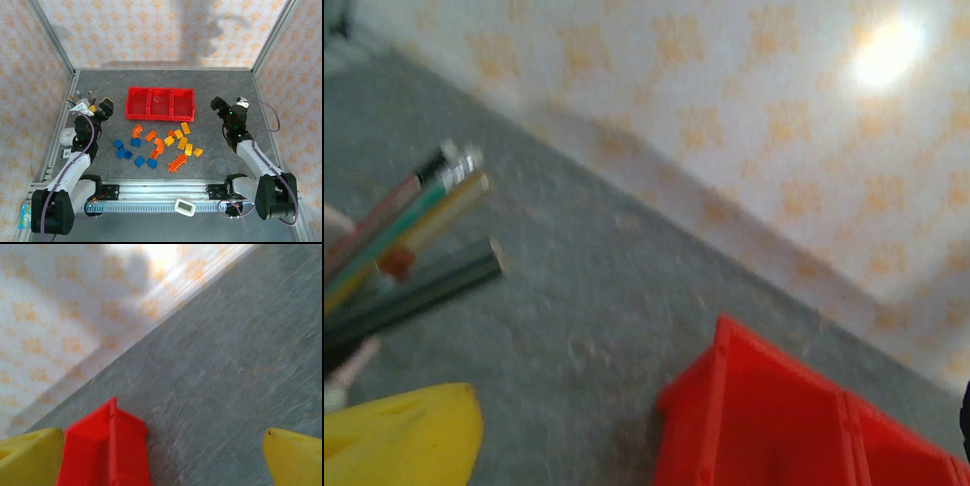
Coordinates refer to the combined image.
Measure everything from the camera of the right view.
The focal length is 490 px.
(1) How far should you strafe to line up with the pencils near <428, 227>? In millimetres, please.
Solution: left by 106 millimetres
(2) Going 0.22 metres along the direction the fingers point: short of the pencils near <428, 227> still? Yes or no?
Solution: no
